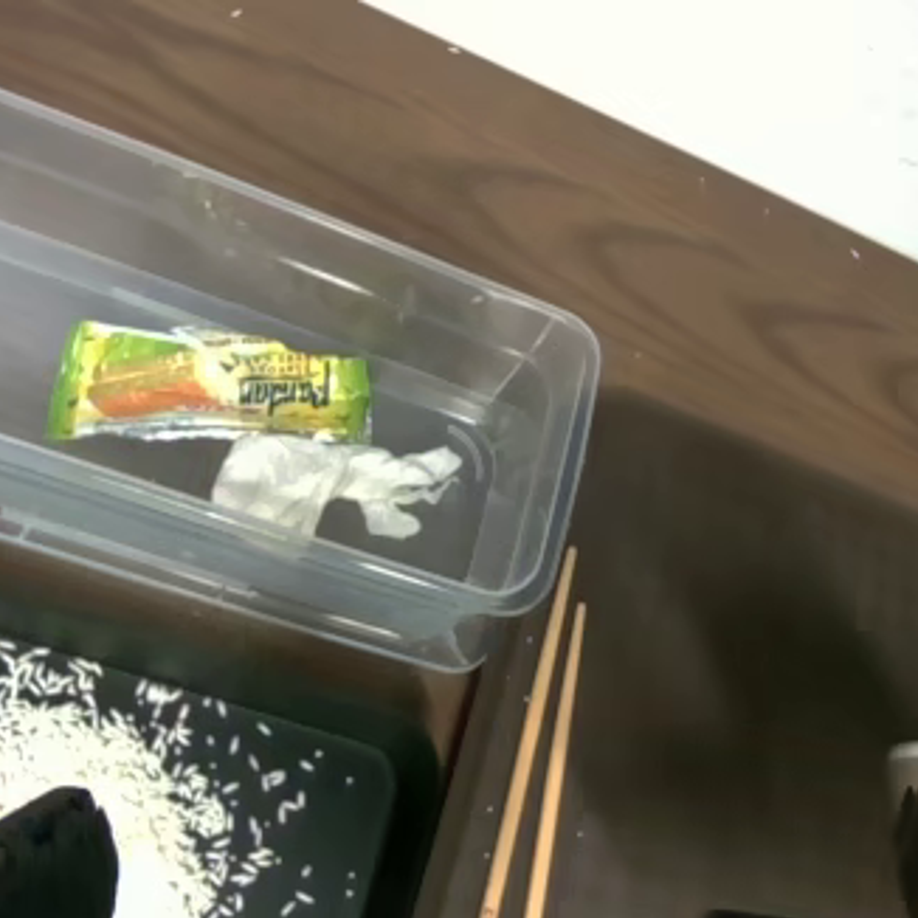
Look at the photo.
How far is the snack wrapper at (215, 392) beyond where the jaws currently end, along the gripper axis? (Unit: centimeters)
The snack wrapper at (215, 392) is 32.1 centimeters ahead.
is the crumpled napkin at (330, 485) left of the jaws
yes
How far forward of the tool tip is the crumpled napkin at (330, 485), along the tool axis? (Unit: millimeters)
295 millimeters in the pointing direction.
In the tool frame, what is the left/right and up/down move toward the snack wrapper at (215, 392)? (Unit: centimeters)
To line the gripper up with the snack wrapper at (215, 392) in its own frame, it should move 12.8 centimeters left and 6.2 centimeters down.
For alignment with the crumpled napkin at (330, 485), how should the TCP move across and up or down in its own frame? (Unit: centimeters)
The gripper should go 7.4 centimeters left and 9.6 centimeters down.
